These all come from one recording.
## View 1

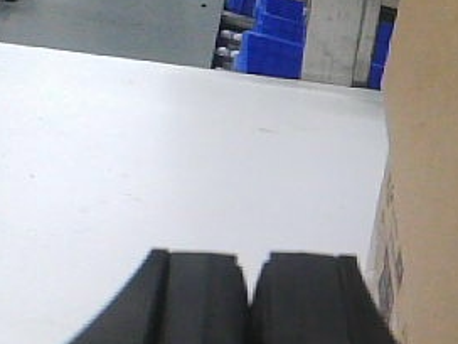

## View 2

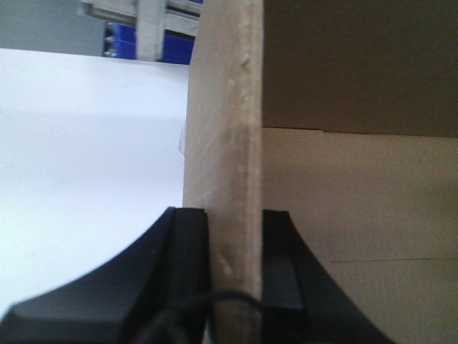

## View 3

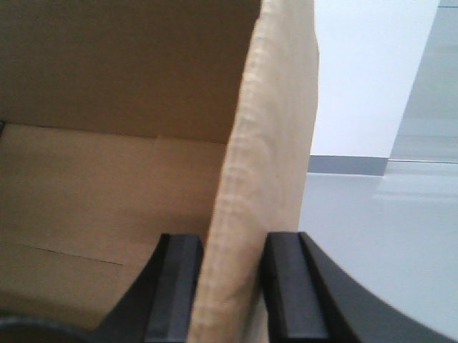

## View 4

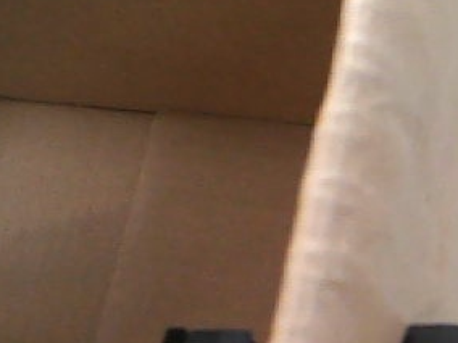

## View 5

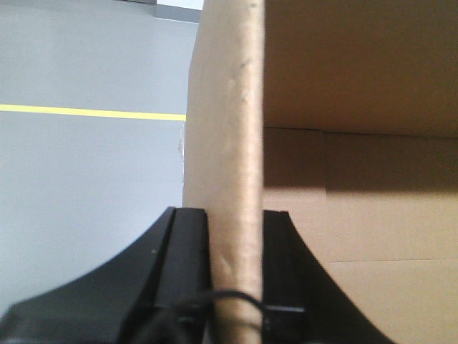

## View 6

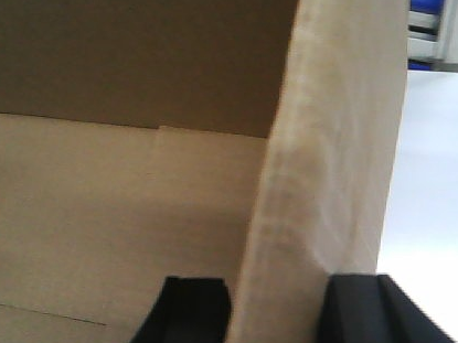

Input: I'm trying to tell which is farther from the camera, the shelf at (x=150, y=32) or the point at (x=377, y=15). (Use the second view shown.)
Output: The shelf at (x=150, y=32)
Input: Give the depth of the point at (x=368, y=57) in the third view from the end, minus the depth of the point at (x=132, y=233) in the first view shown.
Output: -398 mm
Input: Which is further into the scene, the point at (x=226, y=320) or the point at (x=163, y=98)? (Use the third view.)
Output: The point at (x=163, y=98)
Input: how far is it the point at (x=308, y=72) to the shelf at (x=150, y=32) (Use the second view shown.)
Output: ~556 mm
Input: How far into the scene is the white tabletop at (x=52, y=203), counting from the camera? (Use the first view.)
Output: ~515 mm
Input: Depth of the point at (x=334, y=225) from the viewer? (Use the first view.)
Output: ~532 mm
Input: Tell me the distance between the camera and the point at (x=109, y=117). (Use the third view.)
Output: ~338 mm
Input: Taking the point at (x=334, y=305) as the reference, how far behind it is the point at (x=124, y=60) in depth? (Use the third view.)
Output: ~187 mm
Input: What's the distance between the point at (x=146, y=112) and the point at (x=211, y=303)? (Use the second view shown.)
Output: ~596 mm
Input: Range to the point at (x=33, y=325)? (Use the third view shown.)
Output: ~46 mm
